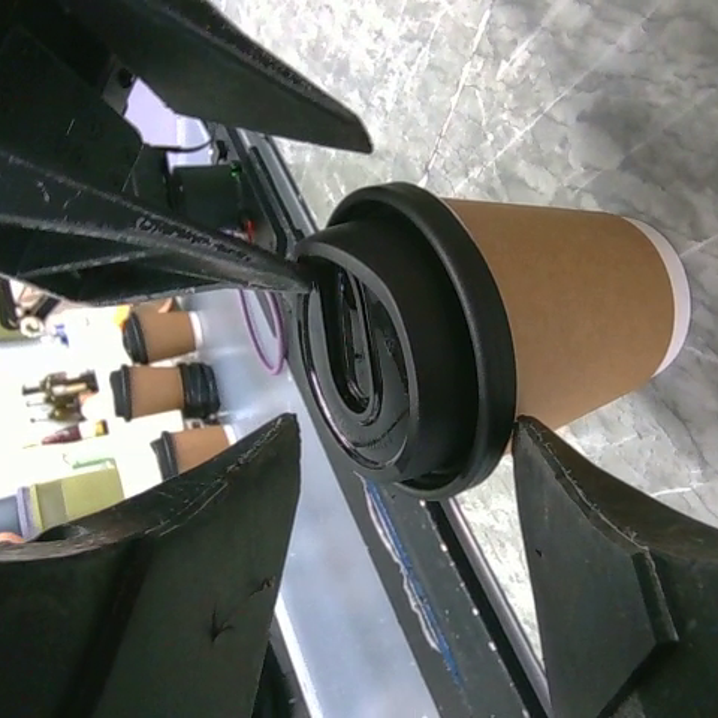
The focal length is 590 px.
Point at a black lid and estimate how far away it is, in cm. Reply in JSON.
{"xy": [404, 325], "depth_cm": 12.9}
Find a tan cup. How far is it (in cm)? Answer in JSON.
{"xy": [593, 284], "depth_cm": 16.0}
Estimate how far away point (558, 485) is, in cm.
9.7
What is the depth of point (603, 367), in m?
0.164
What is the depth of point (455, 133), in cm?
28.3
